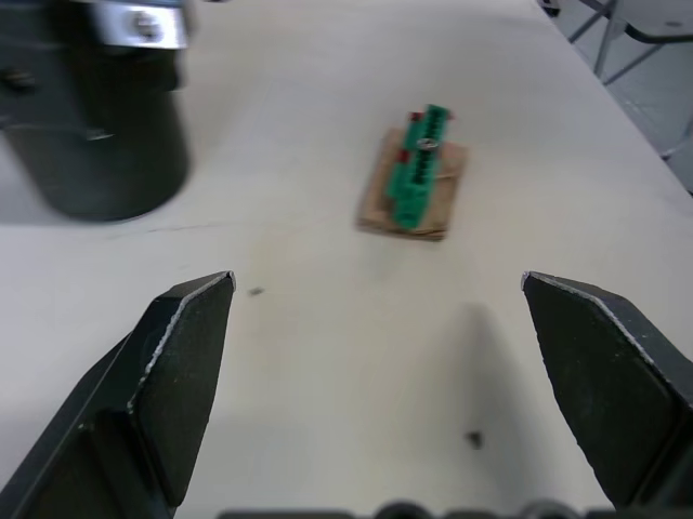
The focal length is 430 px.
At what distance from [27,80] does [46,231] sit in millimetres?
54

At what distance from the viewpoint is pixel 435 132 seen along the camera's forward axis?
13.3 cm

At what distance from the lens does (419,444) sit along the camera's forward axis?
0.09 metres

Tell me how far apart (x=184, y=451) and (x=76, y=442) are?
2.1 cm

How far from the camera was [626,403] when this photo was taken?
0.07 meters

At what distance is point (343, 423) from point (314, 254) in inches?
1.89

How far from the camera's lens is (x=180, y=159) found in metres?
0.13

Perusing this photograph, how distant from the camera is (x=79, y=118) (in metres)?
0.09

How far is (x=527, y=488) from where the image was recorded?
8.6cm

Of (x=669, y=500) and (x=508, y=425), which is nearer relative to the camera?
(x=669, y=500)

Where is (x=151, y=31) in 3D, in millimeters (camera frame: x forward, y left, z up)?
(84, 38, 45)

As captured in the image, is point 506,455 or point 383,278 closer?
point 506,455

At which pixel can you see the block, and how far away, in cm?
(417, 180), 12.3 cm

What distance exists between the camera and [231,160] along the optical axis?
14.3 centimetres

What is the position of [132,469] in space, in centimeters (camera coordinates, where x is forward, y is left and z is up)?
(6.2, 3.1, -3.1)

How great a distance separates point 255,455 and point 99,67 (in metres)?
0.09

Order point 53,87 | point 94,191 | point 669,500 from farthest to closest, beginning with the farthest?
point 94,191 → point 53,87 → point 669,500

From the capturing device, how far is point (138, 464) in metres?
0.06
